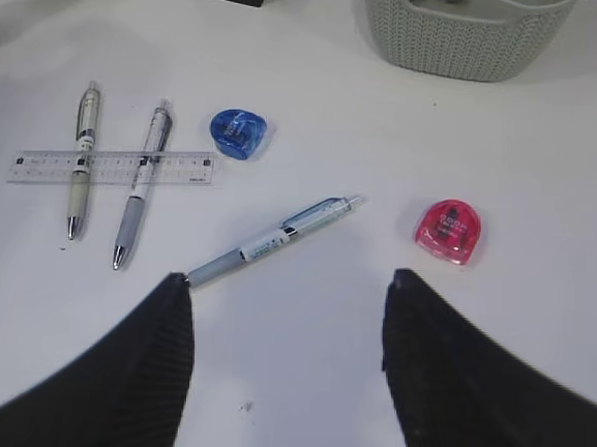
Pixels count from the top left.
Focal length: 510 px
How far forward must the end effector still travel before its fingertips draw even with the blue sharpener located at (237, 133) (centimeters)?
26.9
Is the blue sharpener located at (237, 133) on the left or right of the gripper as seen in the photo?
left
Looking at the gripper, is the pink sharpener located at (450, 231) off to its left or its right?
right
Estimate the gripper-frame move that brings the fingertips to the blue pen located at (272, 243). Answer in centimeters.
left 0.5, then down 11.2, then forward 20.0
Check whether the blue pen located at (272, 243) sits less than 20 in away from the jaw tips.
yes
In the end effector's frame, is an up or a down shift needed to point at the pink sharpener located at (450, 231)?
down
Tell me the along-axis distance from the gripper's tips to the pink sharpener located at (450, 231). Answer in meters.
0.186
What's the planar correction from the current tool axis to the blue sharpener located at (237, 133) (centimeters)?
left 3.1, then down 5.6
